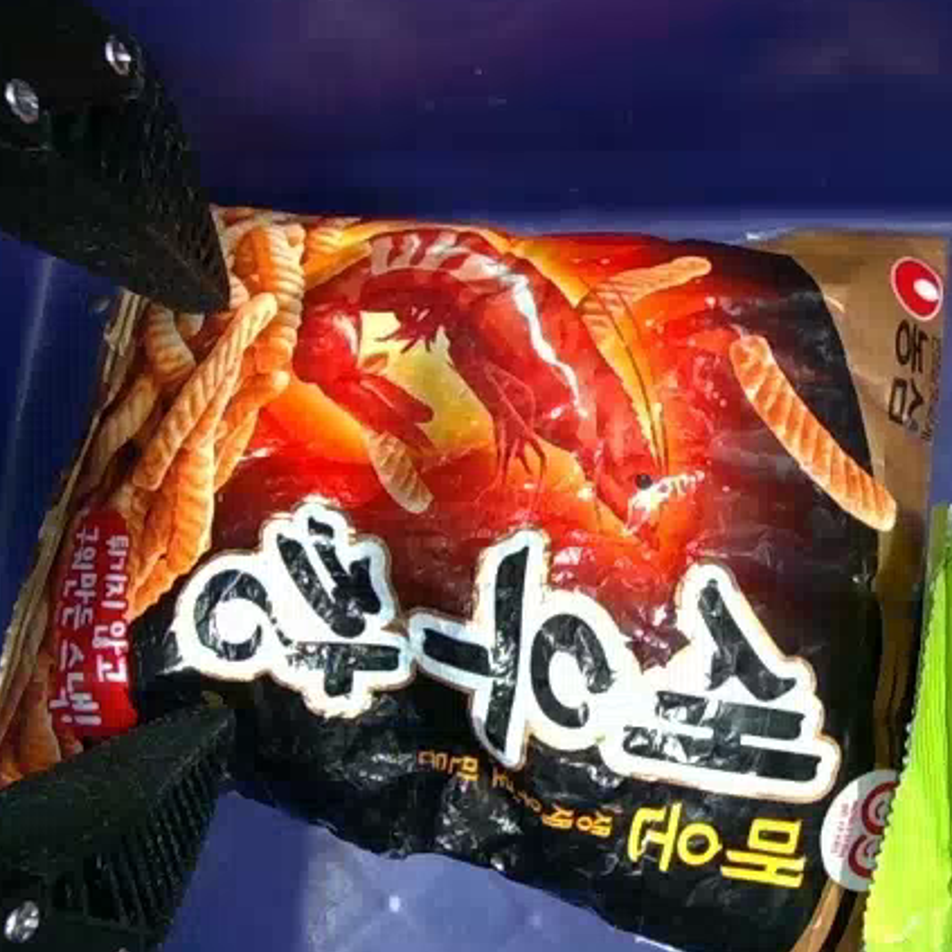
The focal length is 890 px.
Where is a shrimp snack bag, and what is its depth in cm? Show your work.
Location: (527, 534)
Edges: (80, 457), (914, 624)
Apparent size = sqrt((914 - 80)^2 + (624 - 457)^2) = 851 px
True size: about 18.4 cm
Distance = focal length * true size / apparent size = 890 * 18.4 / 851 = 19.2 cm
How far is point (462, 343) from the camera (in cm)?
18.9
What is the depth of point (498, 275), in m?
0.191
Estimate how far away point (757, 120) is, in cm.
20.9
